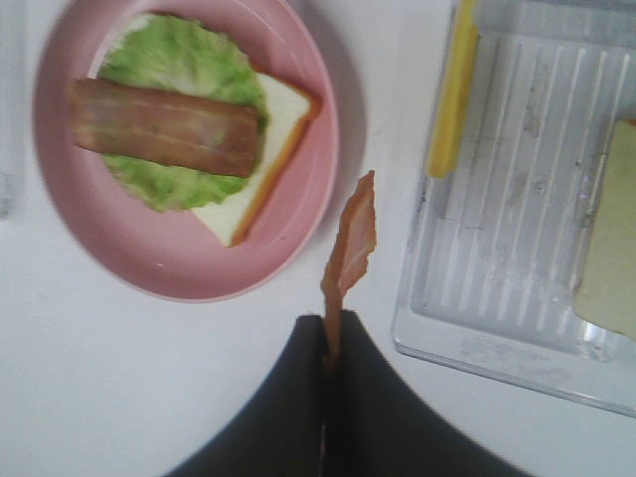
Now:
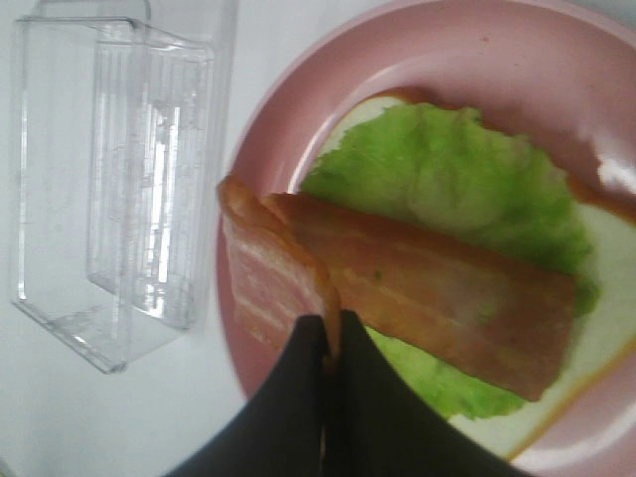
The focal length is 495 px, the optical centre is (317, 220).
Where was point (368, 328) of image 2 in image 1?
[155, 163]
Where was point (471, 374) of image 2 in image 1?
[214, 174]
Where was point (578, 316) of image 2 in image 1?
[262, 131]
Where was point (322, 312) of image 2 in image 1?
moved
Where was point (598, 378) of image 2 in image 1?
[275, 163]
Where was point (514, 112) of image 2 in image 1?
[226, 26]
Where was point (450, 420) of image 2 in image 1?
[208, 208]
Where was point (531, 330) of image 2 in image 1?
[240, 140]
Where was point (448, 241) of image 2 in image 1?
[195, 100]
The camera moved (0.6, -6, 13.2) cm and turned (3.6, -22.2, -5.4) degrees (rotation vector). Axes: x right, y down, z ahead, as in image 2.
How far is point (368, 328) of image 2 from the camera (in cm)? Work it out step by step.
Match in image 1: (155, 163)
Lens distortion: small
With the camera's turn undone = (155, 163) rotated by (-3.6, 22.2, 5.4) degrees = (357, 191)
Disparity in y = 191 - 328 = -137 px
Pixels from centre = 191 - 220 = -29 px
Depth = (focal length * move down - pixels from centre * move ahead) / disparity = (495 * (-6) - (-29) * 13.2) / (-137) = (-2970 - (-382.8)) / (-137) = -2587.2 / (-137) = 18.9 cm
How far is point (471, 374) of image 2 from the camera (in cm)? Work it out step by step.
Match in image 1: (214, 174)
Lens distortion: small
With the camera's turn undone = (214, 174) rotated by (-3.6, 22.2, 5.4) degrees = (411, 205)
Disparity in y = 205 - 374 = -169 px
Pixels from centre = 205 - 220 = -15 px
Depth = (focal length * move down - pixels from centre * move ahead) / disparity = (495 * (-6) - (-15) * 13.2) / (-169) = (-2970 - (-198)) / (-169) = -2772 / (-169) = 16.4 cm
